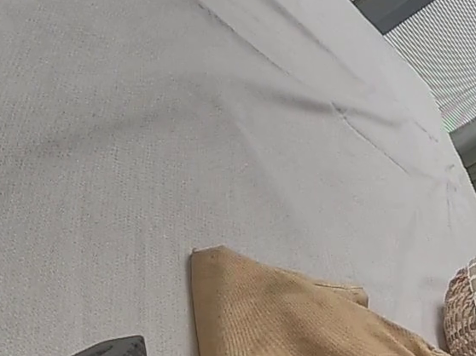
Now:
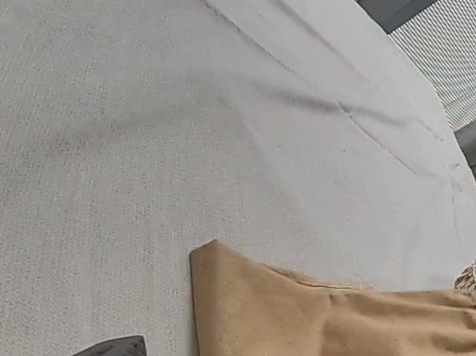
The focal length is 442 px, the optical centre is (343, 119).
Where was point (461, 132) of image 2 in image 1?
[456, 133]
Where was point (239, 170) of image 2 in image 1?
[232, 172]
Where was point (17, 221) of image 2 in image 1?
[8, 224]
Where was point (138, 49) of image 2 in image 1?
[131, 51]
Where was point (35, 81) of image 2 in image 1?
[27, 83]
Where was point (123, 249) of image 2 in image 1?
[114, 252]
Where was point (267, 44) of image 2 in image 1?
[261, 46]
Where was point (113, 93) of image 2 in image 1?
[106, 95]
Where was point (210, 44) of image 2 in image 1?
[203, 46]
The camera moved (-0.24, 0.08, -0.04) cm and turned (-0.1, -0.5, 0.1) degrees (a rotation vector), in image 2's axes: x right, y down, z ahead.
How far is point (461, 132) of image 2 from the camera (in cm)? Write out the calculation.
Match in image 1: (456, 133)
Lens distortion: small
With the camera's turn undone = (456, 133) rotated by (0.1, 0.5, -0.1) degrees = (460, 132)
Shift in x = 460 - 461 = -1 px, too small to triangulate
Estimated depth ≈ 189.2 cm
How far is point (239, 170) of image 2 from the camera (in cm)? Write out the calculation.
Match in image 1: (232, 172)
Lens distortion: small
With the camera's turn undone = (232, 172) rotated by (0.1, 0.5, -0.1) degrees = (236, 171)
Shift in x = 236 - 239 = -3 px, too small to triangulate
Estimated depth ≈ 36.6 cm
